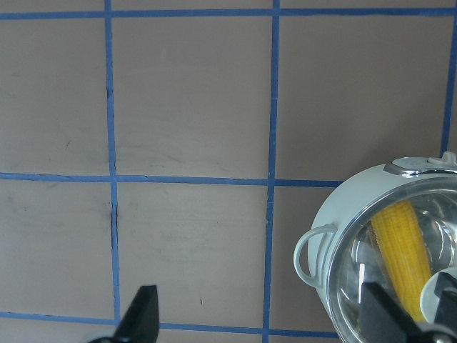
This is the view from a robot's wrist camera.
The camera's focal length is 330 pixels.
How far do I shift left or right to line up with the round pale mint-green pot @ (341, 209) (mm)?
117 mm right

